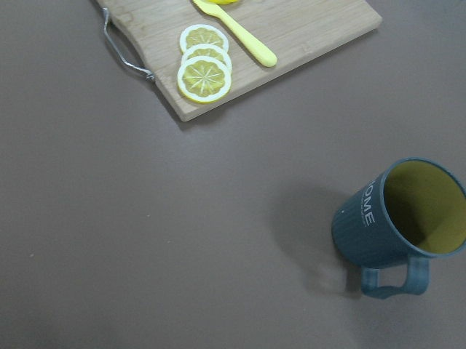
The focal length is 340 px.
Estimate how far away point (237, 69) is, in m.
0.39
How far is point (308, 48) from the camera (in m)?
0.43
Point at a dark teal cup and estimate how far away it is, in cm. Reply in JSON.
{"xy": [405, 218], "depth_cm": 34.7}
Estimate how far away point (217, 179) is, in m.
0.35
